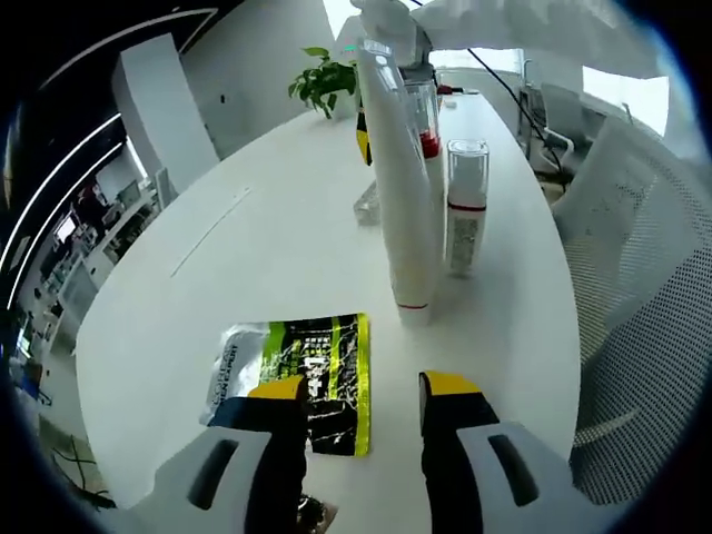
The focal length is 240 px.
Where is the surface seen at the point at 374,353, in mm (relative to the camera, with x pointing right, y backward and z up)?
(10, -179, -67)

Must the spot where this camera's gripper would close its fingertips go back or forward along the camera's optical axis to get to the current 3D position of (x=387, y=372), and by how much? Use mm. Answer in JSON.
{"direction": "forward", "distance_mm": 41}

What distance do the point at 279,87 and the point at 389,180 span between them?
9.365 ft

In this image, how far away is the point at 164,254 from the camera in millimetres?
408

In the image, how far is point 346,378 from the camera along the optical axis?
0.547 ft

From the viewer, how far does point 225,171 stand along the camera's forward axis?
0.716m

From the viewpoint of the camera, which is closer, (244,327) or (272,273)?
(244,327)

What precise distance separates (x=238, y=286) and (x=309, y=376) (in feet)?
0.527

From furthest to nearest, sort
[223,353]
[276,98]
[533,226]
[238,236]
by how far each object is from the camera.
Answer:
[276,98], [238,236], [533,226], [223,353]

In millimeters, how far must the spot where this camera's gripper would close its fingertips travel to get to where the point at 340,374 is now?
57

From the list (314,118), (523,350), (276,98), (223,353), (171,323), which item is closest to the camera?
(523,350)

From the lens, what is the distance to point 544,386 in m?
0.121

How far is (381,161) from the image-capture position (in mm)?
83

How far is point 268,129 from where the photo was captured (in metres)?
2.374

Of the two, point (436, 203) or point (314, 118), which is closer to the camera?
point (436, 203)

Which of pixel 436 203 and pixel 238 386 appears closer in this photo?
pixel 436 203

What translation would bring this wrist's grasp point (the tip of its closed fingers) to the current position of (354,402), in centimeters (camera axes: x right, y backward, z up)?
(-0.2, -2.8, -4.7)

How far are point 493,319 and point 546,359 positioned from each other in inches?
2.41

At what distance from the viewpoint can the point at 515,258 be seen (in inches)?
8.11

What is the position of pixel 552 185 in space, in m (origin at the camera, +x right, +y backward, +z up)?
(1.463, -1.282, 0.636)

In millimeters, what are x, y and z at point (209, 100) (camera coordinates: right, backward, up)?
(-2077, -2108, 2297)

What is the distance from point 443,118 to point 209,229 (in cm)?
71.6

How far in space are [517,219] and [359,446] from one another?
29.0 centimetres

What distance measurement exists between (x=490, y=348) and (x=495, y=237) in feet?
0.431

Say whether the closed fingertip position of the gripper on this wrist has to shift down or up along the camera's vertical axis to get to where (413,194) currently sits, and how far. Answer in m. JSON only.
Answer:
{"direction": "up", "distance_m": 0.082}

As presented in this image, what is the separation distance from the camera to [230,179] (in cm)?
61.1

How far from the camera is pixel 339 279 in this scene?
0.783 feet
